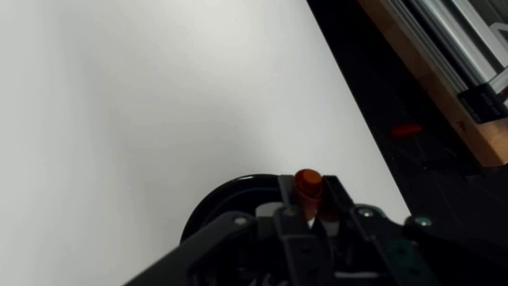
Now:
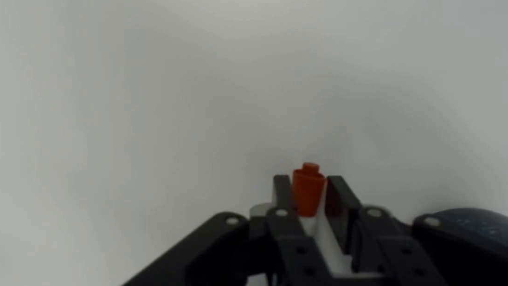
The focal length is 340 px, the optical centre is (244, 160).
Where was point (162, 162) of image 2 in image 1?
[76, 107]
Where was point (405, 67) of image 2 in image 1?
[243, 91]
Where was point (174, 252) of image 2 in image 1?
on the gripper
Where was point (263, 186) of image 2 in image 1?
[139, 140]
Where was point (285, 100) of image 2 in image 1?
[168, 90]
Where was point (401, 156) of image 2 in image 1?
[232, 144]
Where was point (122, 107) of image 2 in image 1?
[62, 65]
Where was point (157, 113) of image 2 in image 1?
[84, 75]
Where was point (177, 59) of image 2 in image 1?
[109, 48]
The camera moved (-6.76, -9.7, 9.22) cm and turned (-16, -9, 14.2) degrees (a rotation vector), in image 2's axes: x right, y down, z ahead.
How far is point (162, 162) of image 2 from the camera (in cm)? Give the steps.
Match in image 1: (76, 107)
Lens distortion: small
With the camera's turn undone = (76, 107) rotated by (16, 9, -14.2) degrees = (110, 49)
Disparity in y = 49 - 162 = -113 px
Pixels from centre = 49 - 160 = -111 px
Depth = (focal length * move down - pixels from centre * move ahead) / disparity = (340 * (-9.7) - (-111) * 9.22) / (-113) = (-3298 - (-1023.42)) / (-113) = -2274.58 / (-113) = 20.1 cm
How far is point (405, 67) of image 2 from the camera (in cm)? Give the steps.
Match in image 1: (243, 91)
Lens distortion: small
With the camera's turn undone = (243, 91) rotated by (16, 9, -14.2) degrees = (268, -21)
Disparity in x = 268 - 405 = -137 px
Pixels from centre = 268 - 244 = 24 px
Depth = (focal length * move right - pixels from centre * move ahead) / disparity = (340 * (-6.76) - 24 * 9.22) / (-137) = (-2298.4 - 221.28) / (-137) = -2519.68 / (-137) = 18.4 cm
